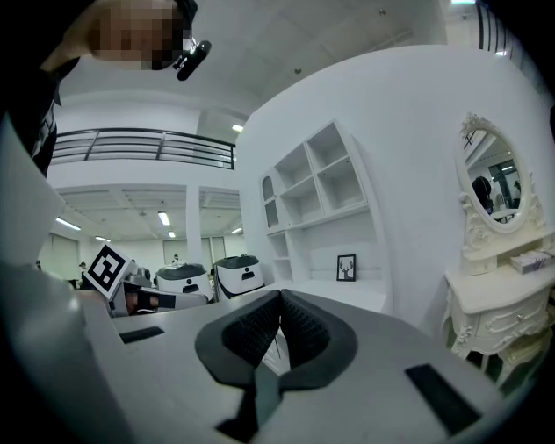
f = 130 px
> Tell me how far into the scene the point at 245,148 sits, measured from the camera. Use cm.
around 246.9 centimetres
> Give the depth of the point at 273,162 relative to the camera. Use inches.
around 68.3 inches
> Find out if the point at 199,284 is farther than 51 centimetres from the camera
yep
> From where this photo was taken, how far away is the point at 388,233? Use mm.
around 747 millimetres
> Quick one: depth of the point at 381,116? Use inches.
around 27.2 inches
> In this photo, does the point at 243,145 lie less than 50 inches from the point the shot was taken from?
nope
